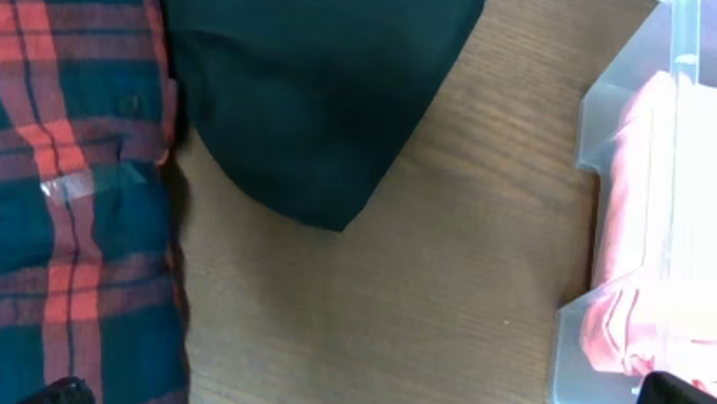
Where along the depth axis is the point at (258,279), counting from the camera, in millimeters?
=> Roughly 338 mm.
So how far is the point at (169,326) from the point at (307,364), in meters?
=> Roughly 0.082 m.
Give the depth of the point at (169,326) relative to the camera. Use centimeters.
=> Roughly 29.4 cm.
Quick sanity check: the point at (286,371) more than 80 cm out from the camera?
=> No.
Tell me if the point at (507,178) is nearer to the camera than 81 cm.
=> Yes.
